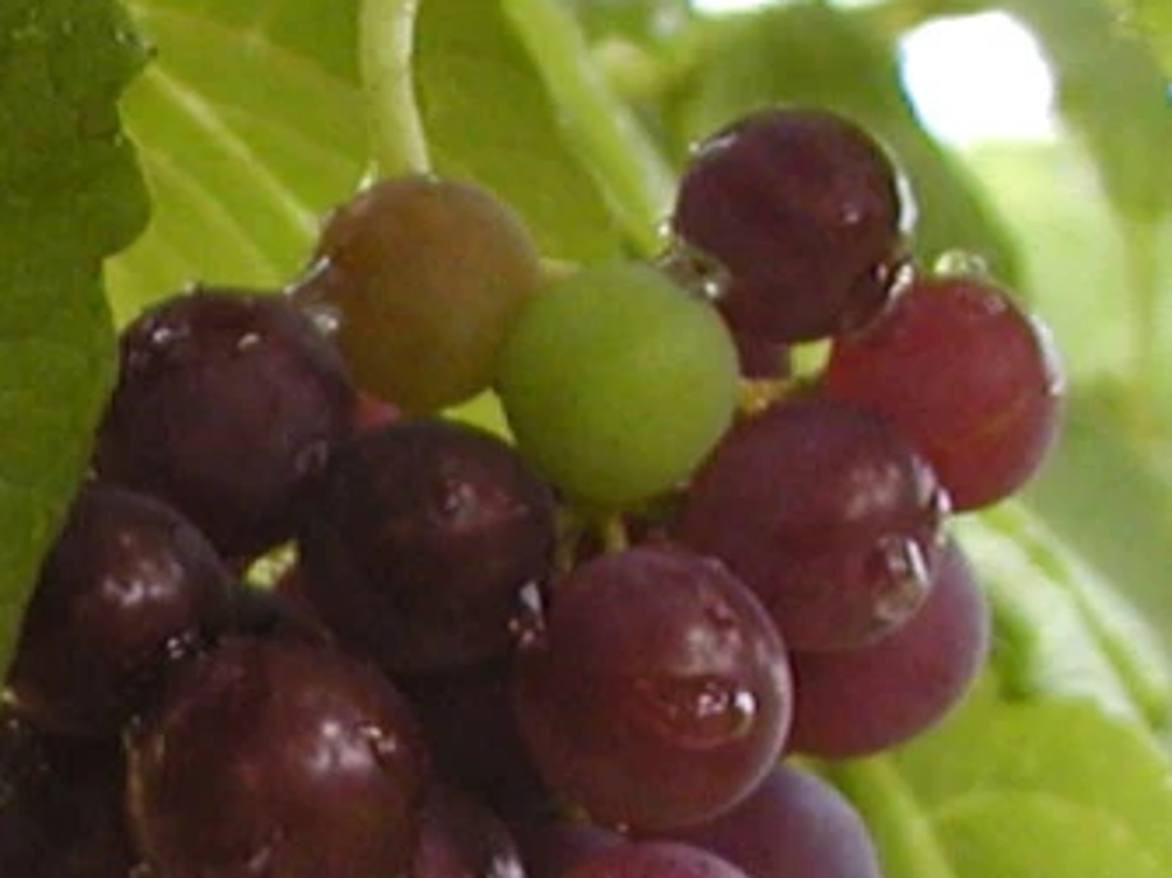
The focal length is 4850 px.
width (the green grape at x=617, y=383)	0.014m.
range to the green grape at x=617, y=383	0.285m.
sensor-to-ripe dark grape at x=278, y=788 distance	0.272m.
